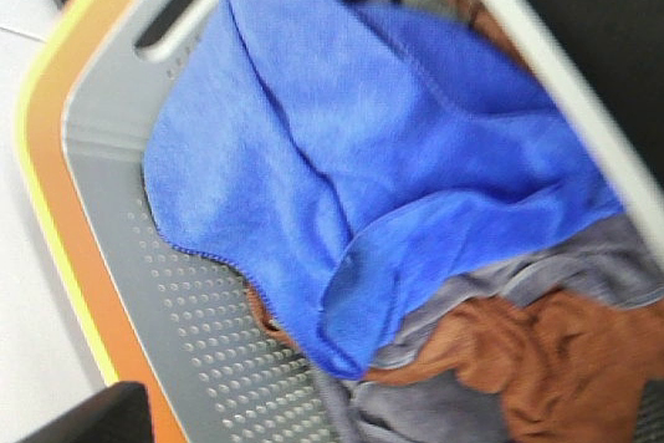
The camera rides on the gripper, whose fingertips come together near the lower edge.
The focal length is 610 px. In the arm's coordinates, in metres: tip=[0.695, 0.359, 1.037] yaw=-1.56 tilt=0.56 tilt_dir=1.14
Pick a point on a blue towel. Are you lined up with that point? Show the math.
Blue towel: at (374, 156)
Spot straight below the gripper: (615, 272)
Offset right in the image ≈ -0.131 m
Offset up in the image ≈ 0.062 m
Image right, in the arm's axes = (cos(yaw), sin(yaw)) = (cos(-1.56), sin(-1.56)) = (0.011, -1.000)
Image up, in the arm's axes = (-sin(yaw), cos(yaw)) = (1.000, 0.011)
Move = offset right × image right + offset up × image up = -0.131 × (0.011, -1.000) + 0.062 × (1.000, 0.011) = (0.061, 0.132) m
New position = tip + move = (0.695, 0.359) + (0.061, 0.132) = (0.756, 0.491) m
Distance to move = √(0.061² + 0.132²) = 0.145 m
Lined up (within 0.02 m)? 0.145 ≥ 0.02, so no
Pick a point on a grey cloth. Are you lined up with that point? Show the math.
Grey cloth: at (423, 433)
Spot straight below the gripper: (615, 272)
Offset right in the image ≈ -0.101 m
Offset up in the image ≈ -0.106 m
Image right, in the arm's axes = (cos(yaw), sin(yaw)) = (cos(-1.56), sin(-1.56)) = (0.011, -1.000)
Image up, in the arm's axes = (-sin(yaw), cos(yaw)) = (1.000, 0.011)
Move = offset right × image right + offset up × image up = -0.101 × (0.011, -1.000) + (-0.106) × (1.000, 0.011) = (-0.107, 0.100) m
New position = tip + move = (0.695, 0.359) + (-0.107, 0.100) = (0.588, 0.459) m
Distance to move = √((-0.107)² + 0.100²) = 0.146 m
Lined up (within 0.02 m)? 0.146 ≥ 0.02, so no
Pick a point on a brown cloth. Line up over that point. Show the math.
Brown cloth: at (560, 367)
Spot straight below the gripper: (615, 272)
Offset right in the image ≈ -0.026 m
Offset up in the image ≈ -0.057 m
Image right, in the arm's axes = (cos(yaw), sin(yaw)) = (cos(-1.56), sin(-1.56)) = (0.011, -1.000)
Image up, in the arm's axes = (-sin(yaw), cos(yaw)) = (1.000, 0.011)
Move = offset right × image right + offset up × image up = -0.026 × (0.011, -1.000) + (-0.057) × (1.000, 0.011) = (-0.057, 0.025) m
New position = tip + move = (0.695, 0.359) + (-0.057, 0.025) = (0.638, 0.384) m
Distance to move = √((-0.057)² + 0.025²) = 0.062 m
Already lined up (within 0.02 m)? 0.062 ≥ 0.02, so no
